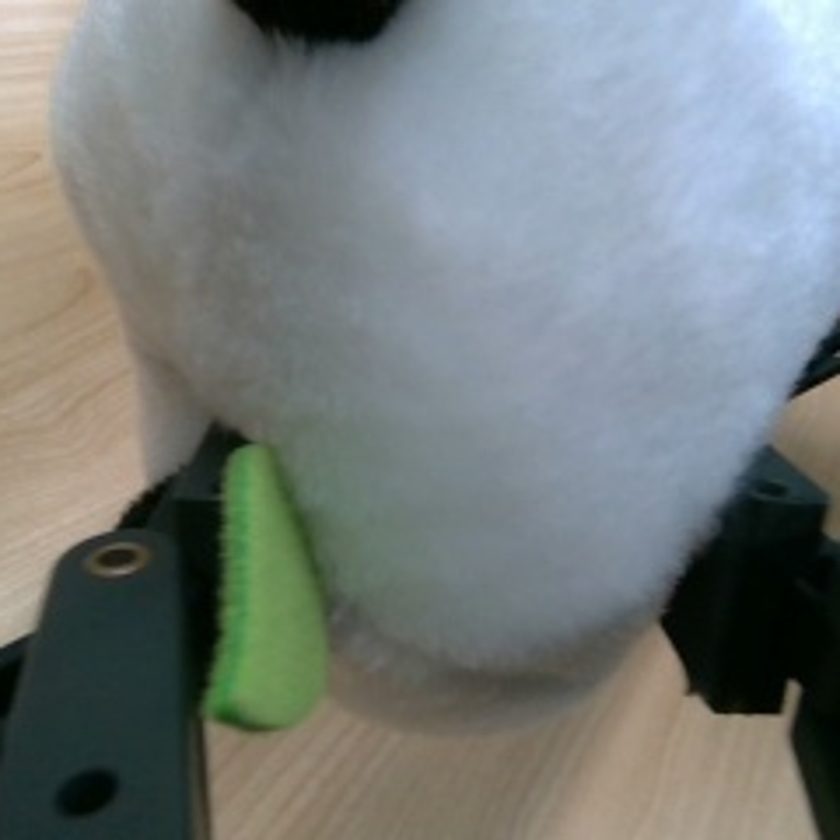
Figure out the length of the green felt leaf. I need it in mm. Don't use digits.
Twenty-seven millimetres
